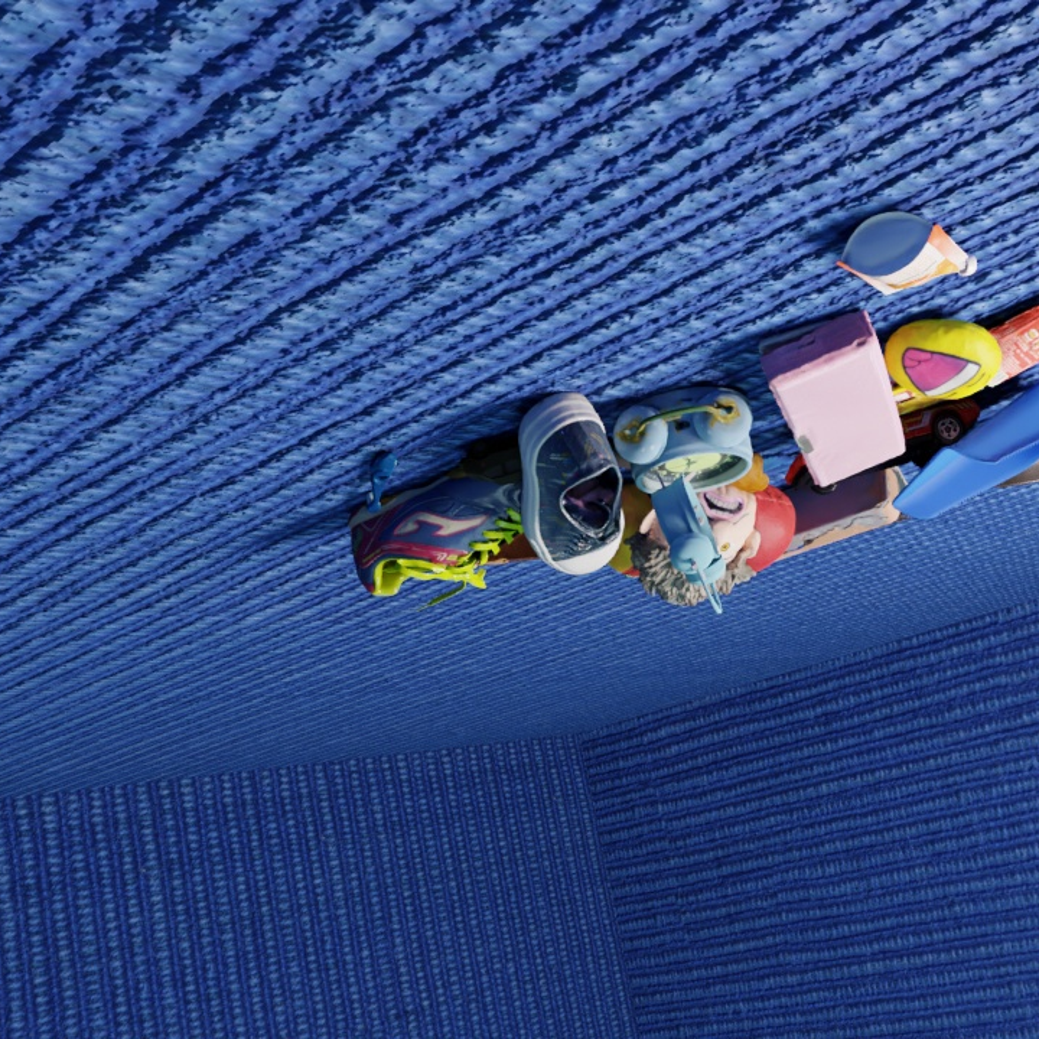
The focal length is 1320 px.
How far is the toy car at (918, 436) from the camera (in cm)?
126.8
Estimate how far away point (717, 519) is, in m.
1.23
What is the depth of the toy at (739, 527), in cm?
138.1
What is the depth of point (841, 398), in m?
1.07
